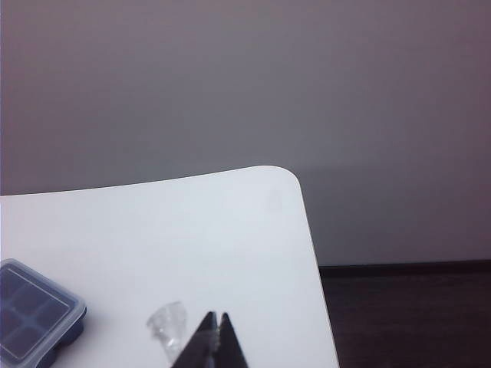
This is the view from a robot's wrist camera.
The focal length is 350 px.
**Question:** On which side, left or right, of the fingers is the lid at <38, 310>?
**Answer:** Easy: left.

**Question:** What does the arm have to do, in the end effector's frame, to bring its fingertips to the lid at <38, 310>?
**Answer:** The gripper should go 17.2cm to the left, 16.4cm down and 13.0cm forward.

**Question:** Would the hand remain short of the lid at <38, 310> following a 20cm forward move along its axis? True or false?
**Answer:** False

